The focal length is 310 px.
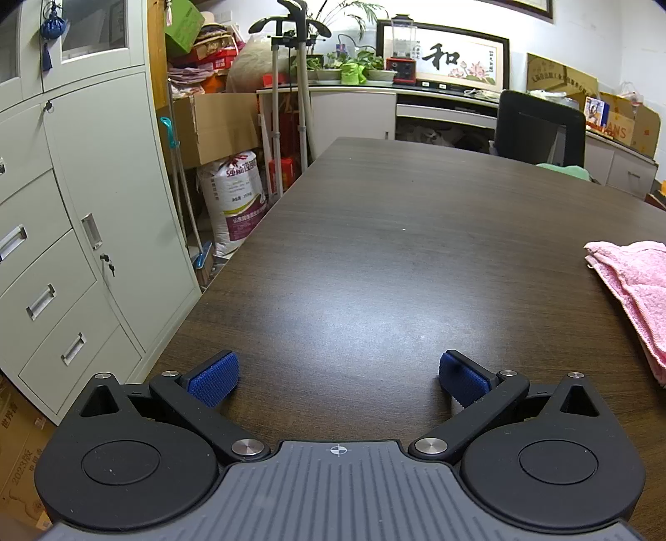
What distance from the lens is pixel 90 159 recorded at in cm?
59.1

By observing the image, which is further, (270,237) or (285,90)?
(285,90)

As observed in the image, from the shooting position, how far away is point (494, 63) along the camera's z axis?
4.672 feet

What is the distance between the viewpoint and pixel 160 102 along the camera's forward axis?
121.9cm

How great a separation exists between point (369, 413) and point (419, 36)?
2.135 m

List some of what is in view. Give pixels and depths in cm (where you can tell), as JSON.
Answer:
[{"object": "pink towel", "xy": [637, 287]}, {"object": "dark wooden table", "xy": [396, 250], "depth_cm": 24.1}]

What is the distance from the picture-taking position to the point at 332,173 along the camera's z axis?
15.09 inches

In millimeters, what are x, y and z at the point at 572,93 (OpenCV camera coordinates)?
(1573, -1280, 1347)

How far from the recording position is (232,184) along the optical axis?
139.4 cm

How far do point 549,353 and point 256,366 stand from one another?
0.173m

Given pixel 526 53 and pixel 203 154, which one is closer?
pixel 203 154

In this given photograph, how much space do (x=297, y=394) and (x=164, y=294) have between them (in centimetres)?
108.1

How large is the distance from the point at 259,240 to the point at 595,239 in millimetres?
374

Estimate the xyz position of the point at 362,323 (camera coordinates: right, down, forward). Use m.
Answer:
(0.013, 0.024, 0.180)

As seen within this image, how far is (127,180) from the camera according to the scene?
2.482 ft

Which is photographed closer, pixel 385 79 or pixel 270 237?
pixel 270 237

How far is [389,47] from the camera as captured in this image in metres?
1.525

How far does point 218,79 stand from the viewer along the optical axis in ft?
4.923
